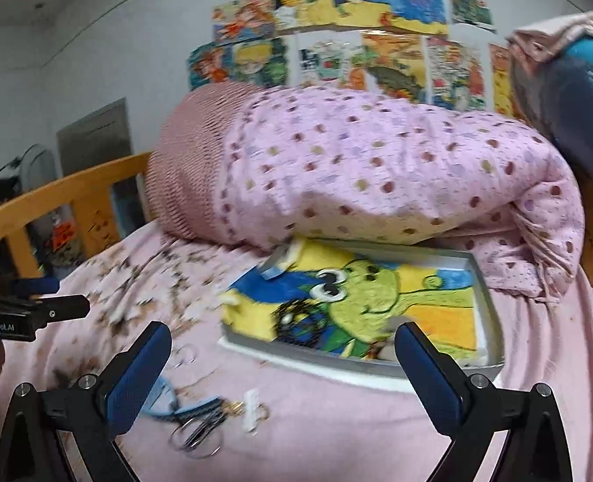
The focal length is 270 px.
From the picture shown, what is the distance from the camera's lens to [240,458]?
0.183m

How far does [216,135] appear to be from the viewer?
513 mm

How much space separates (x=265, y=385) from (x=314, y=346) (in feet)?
0.262

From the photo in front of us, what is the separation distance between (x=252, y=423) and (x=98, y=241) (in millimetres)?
561

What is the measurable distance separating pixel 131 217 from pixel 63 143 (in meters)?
0.910

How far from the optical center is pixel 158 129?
1216 mm

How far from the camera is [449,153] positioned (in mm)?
333

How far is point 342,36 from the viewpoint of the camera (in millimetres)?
870

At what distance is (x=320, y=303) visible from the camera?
391 mm

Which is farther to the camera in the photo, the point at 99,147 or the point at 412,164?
the point at 99,147

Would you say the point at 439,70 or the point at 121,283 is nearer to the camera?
the point at 121,283

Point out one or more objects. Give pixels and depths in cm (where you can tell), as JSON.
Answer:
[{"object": "black bead bracelet", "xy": [294, 328]}, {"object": "rolled quilt", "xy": [375, 170], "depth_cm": 38.5}, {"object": "grey hair clip", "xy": [390, 323]}, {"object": "tray", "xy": [489, 314], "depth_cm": 28.7}]

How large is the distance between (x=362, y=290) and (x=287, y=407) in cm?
22.4

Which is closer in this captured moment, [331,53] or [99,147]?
[331,53]

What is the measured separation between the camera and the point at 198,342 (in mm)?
327

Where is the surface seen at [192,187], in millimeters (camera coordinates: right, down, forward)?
(-206, -108, 503)

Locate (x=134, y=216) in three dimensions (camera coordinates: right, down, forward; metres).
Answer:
(-1.114, -0.173, 1.615)

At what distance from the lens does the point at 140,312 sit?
0.372 m
